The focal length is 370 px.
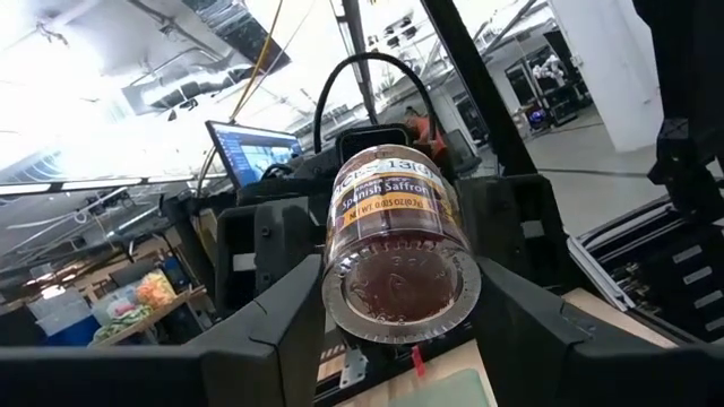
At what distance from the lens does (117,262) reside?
4.841 meters

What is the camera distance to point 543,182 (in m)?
0.199

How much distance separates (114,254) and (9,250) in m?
1.078

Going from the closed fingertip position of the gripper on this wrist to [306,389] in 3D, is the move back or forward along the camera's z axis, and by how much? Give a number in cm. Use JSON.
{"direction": "back", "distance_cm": 3.2}

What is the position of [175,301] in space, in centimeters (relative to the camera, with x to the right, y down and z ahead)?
(-159.4, 79.5, 306.6)

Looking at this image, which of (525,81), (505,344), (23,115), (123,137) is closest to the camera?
(505,344)

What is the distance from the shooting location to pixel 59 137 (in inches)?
149.00

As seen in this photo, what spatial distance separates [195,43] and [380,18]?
84.12 inches

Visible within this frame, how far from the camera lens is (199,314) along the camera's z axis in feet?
11.053

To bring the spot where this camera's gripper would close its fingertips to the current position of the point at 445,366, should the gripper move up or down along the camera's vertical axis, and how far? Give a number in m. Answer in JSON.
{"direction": "down", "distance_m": 0.239}

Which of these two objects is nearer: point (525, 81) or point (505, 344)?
point (505, 344)

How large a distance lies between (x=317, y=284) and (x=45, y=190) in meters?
4.714

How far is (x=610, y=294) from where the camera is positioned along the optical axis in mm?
521

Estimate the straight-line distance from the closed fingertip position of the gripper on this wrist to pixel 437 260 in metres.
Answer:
0.022

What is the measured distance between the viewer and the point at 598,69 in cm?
396.5

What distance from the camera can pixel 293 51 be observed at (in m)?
4.235

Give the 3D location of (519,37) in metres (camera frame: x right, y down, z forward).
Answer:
(2.253, -2.466, 5.305)

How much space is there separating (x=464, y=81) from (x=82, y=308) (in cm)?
342.9

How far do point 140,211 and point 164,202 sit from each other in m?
4.915

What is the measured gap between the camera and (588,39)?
392.0 cm

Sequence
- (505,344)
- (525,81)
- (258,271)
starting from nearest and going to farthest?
(505,344) → (258,271) → (525,81)

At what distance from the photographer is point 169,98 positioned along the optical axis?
4.151m

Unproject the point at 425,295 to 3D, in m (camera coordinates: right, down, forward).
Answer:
(0.016, 0.023, 0.095)

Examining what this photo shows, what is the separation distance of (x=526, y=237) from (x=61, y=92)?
14.997 ft

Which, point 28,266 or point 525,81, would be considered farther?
point 525,81

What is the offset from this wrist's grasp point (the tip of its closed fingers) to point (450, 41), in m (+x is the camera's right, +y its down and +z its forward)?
(0.123, -0.277, 0.459)
